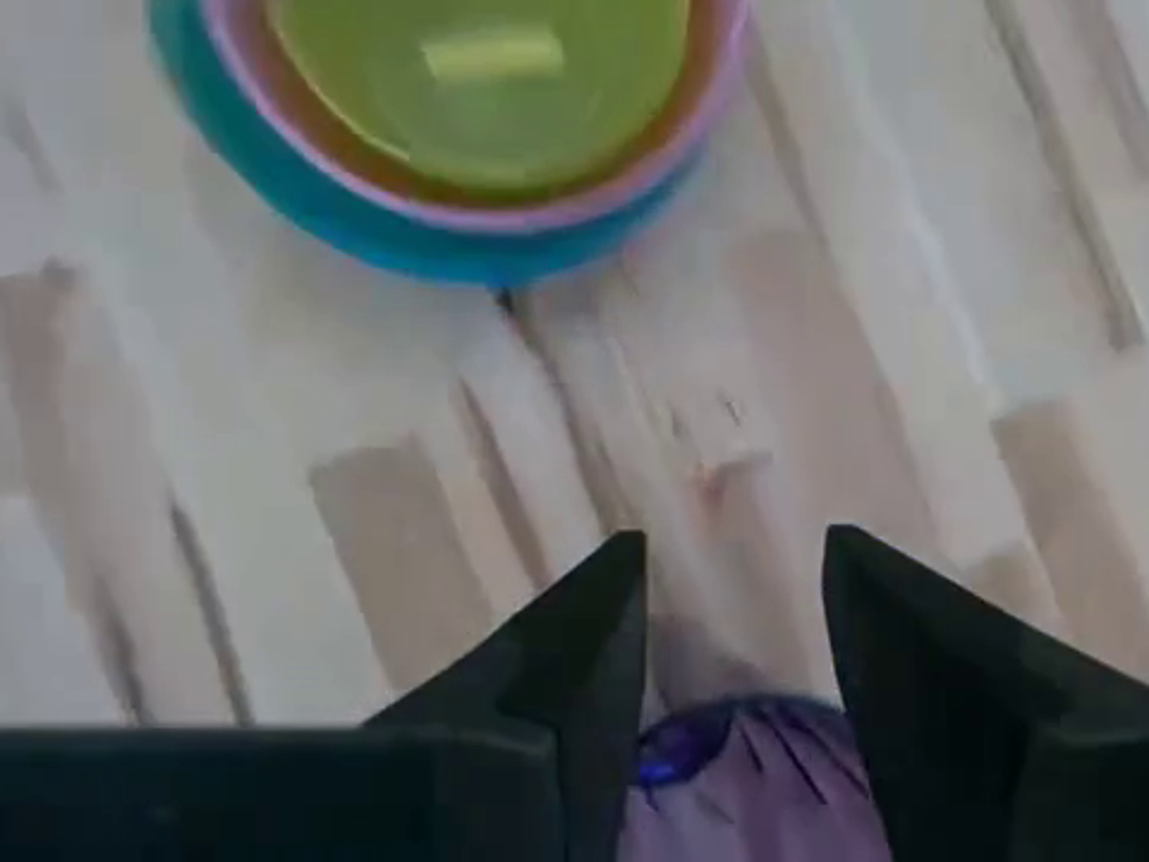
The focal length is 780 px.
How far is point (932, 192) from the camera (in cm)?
33.5
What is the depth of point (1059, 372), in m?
0.339
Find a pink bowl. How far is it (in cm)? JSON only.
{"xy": [377, 178], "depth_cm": 21.3}
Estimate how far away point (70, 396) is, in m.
0.277
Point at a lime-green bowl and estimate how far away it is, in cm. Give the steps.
Position in the image: (568, 75)
Endpoints: (319, 96), (666, 96)
Size in pixels = 666 - 319 = 347 px
Physical size ~ 9.8 cm
Depth = focal length * physical size / size in pixels = 780 * 9.8 / 347 = 22.0 cm
